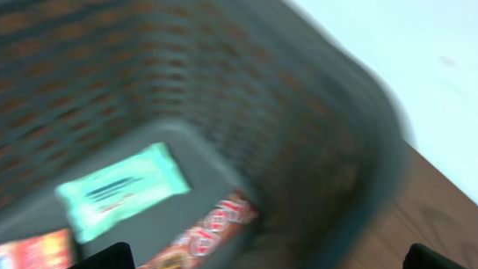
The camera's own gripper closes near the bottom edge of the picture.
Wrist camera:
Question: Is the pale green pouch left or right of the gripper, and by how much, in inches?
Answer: 7.3 to the left

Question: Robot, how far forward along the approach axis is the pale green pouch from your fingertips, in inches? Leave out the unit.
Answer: 8.7

